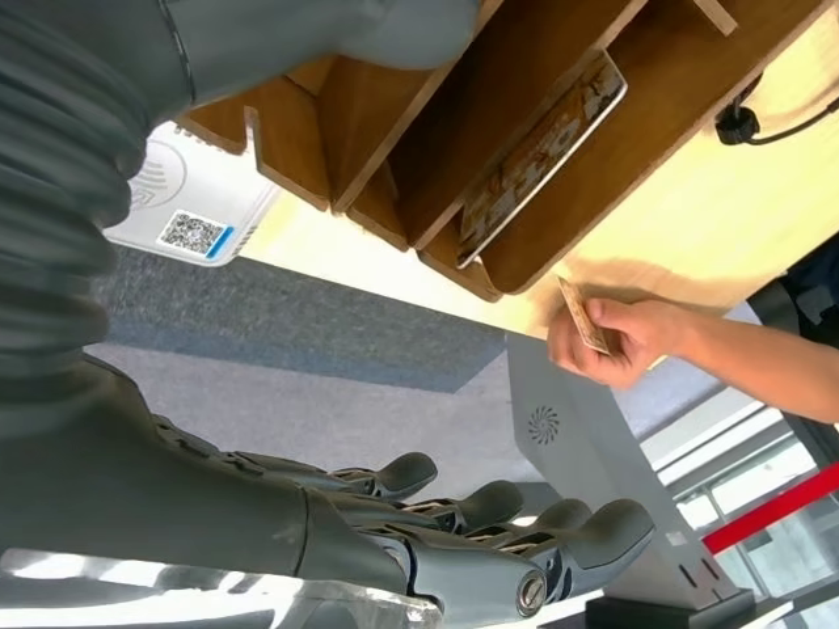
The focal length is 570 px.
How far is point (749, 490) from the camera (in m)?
3.13
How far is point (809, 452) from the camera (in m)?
2.98
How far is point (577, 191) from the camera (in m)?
0.15
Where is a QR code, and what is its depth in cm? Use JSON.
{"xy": [190, 235], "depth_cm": 23.1}
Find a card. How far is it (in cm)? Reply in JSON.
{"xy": [593, 334], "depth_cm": 41.6}
